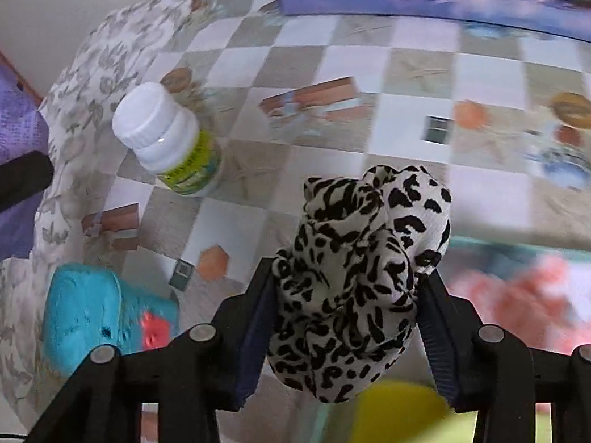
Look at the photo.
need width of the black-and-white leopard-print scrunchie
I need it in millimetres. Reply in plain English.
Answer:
Around 44mm across.
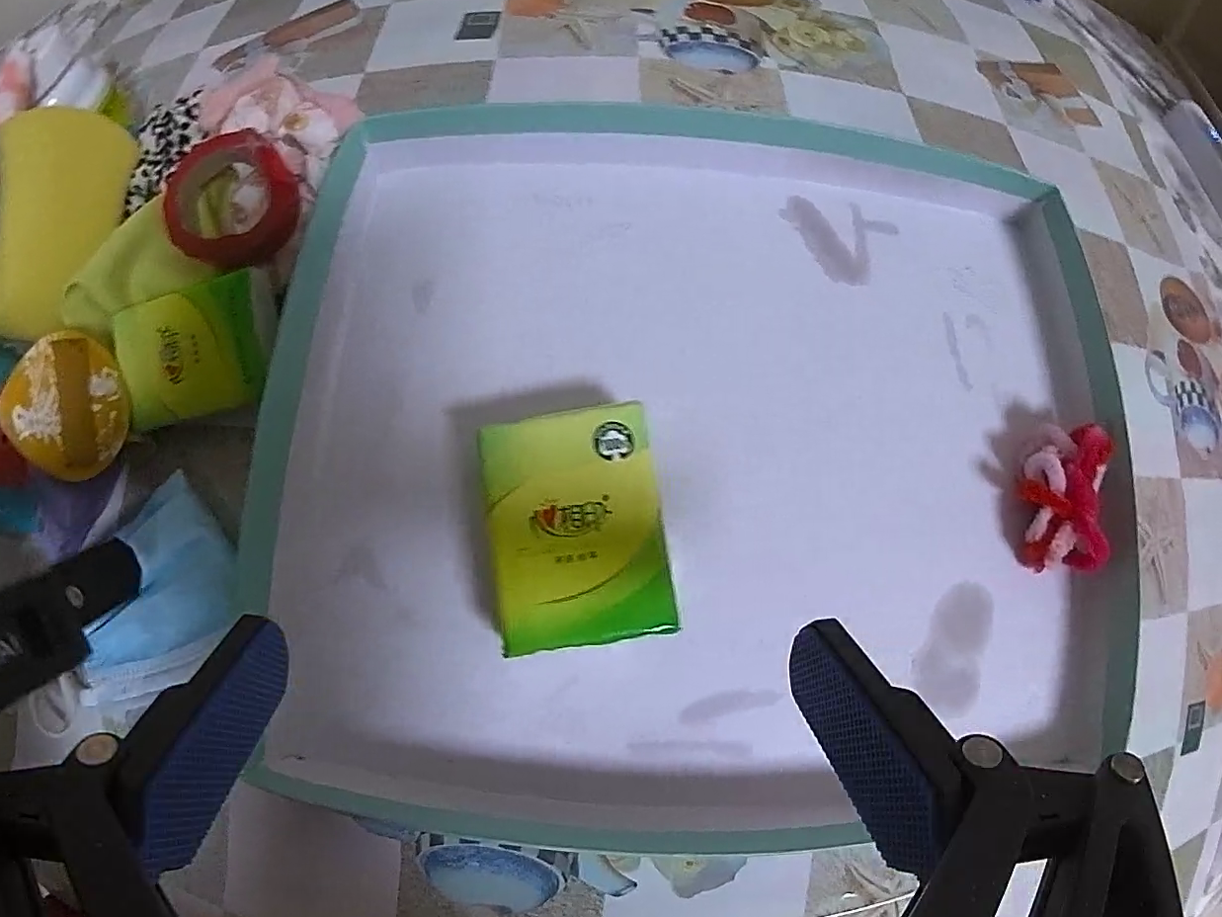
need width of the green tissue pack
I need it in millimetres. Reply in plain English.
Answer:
Around 45mm across.
